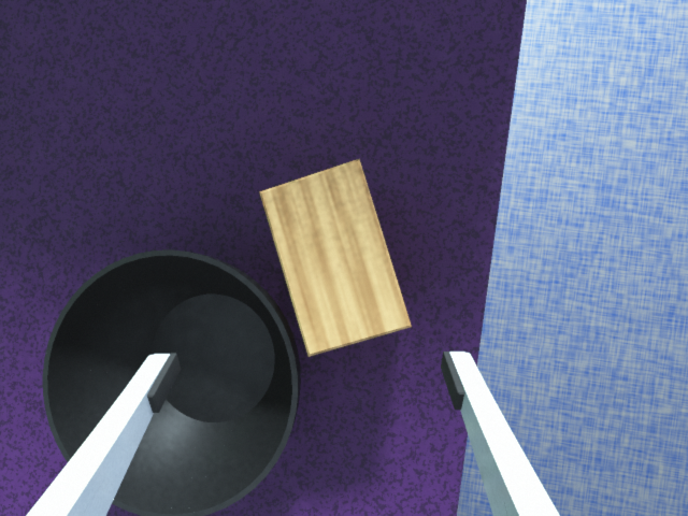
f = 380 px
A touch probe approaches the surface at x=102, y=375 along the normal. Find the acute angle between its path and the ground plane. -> 26°
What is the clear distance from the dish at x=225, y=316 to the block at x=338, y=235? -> 1.2 cm
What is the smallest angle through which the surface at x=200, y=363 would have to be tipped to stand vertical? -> 90°
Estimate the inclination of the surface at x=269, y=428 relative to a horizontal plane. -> 61°
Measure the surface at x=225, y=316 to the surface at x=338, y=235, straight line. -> 12.8 cm
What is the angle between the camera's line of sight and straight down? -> 5°
